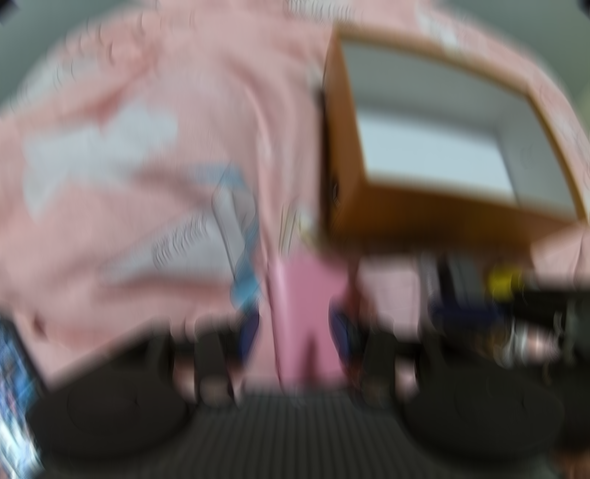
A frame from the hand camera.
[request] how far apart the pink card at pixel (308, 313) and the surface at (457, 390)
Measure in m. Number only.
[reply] 0.178
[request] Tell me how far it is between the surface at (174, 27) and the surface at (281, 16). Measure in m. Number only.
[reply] 0.190
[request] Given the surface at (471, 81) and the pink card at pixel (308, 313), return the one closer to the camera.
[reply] pink card at pixel (308, 313)
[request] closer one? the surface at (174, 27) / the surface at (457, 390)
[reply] surface at (457, 390)
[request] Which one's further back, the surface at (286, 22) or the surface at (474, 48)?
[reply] surface at (474, 48)
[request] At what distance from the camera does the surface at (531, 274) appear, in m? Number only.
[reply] 0.269
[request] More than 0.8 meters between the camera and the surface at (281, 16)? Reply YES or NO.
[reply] NO
